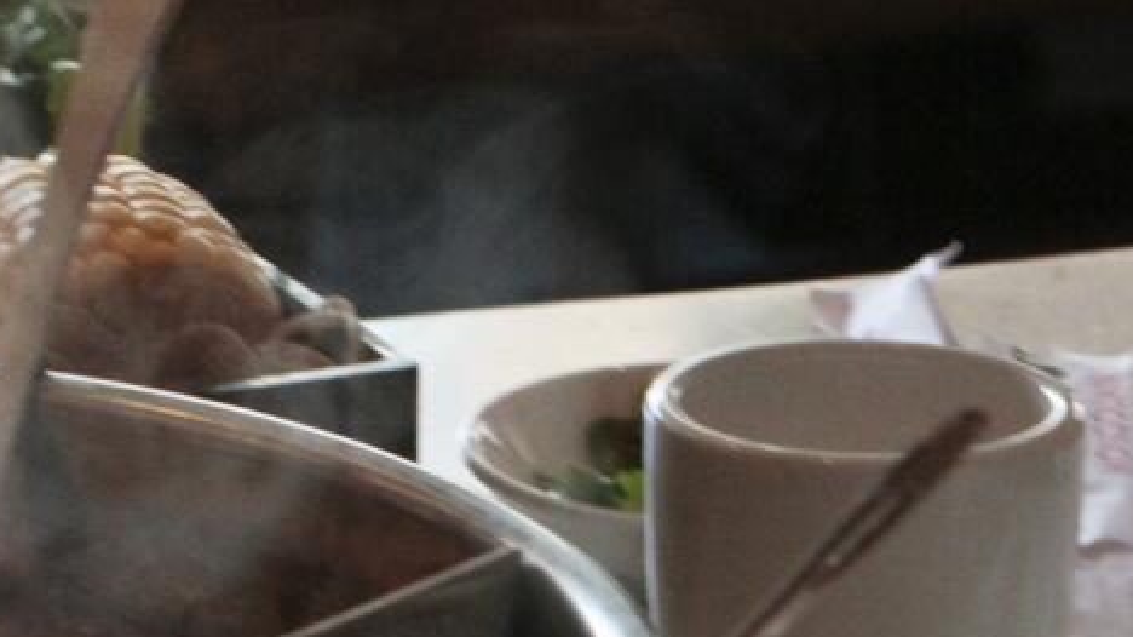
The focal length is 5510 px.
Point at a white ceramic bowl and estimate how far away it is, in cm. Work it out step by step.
Pixel: (558, 446)
Endpoints: (533, 381), (637, 599)
Size in the image = √((637 − 533)² + (599 − 381)²) = 242 px
Real size ≈ 4.6 cm
Distance = focal length × real size ÷ size in the image = 5510 × 4.6 ÷ 242 = 104.7 cm
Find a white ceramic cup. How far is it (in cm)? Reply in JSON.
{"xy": [892, 609], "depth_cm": 92.7}
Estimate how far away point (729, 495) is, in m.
0.930
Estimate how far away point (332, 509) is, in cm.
88.0
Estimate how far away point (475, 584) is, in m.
0.826
